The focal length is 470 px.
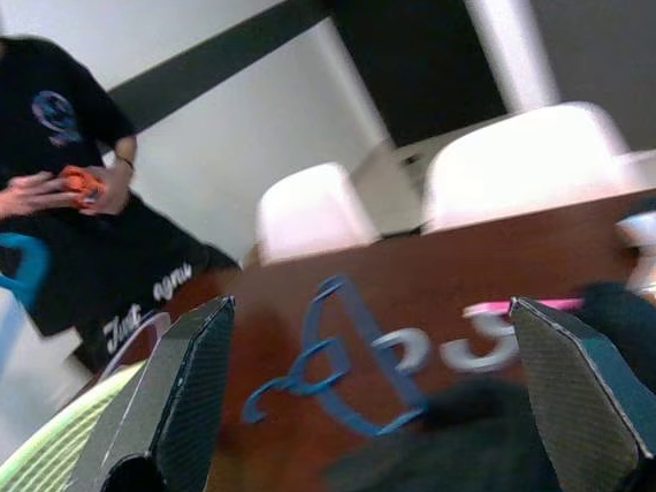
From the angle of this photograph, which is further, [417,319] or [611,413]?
[417,319]

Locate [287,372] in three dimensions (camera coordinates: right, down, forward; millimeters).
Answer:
(-49, 150, 554)

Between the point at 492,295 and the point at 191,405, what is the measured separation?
442 millimetres

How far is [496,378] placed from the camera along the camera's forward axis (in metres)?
0.377

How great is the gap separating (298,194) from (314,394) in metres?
0.534

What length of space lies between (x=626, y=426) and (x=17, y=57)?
1.364 meters

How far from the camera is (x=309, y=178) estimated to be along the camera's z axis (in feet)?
3.099

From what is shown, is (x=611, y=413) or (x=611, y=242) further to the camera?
(x=611, y=242)

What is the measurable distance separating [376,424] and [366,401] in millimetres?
34

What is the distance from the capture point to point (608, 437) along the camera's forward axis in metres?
0.072

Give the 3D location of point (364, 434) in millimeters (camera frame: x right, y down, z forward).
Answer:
(32, 168, 412)

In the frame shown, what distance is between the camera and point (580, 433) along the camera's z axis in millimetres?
80

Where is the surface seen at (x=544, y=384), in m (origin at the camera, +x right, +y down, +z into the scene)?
(0.045, 0.029, 0.095)

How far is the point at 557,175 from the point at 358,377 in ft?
1.403

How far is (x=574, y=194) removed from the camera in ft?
2.136

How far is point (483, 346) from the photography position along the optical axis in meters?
0.421

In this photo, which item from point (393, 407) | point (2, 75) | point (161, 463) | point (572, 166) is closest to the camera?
point (161, 463)

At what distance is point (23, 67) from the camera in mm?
1102

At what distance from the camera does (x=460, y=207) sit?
76.1 cm

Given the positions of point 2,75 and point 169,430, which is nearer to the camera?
point 169,430

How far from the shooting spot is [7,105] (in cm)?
107.9

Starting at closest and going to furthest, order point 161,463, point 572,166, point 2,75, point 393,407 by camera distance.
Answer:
1. point 161,463
2. point 393,407
3. point 572,166
4. point 2,75

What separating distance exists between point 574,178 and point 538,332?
644mm
